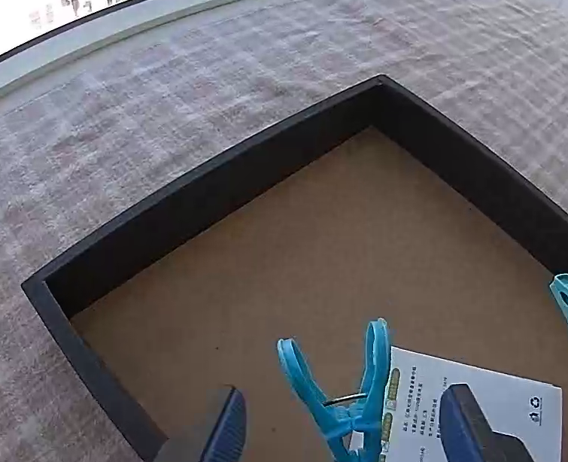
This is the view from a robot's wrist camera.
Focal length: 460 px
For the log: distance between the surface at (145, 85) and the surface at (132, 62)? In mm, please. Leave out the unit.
45

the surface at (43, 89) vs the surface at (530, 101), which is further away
surface at (530, 101)

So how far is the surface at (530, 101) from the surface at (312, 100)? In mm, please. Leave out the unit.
270

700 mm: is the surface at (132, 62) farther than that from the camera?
No.

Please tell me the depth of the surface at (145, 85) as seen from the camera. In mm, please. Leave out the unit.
408

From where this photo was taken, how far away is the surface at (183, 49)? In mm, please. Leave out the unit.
449

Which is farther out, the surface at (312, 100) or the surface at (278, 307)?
surface at (312, 100)

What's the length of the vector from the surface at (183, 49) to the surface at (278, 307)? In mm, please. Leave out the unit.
305

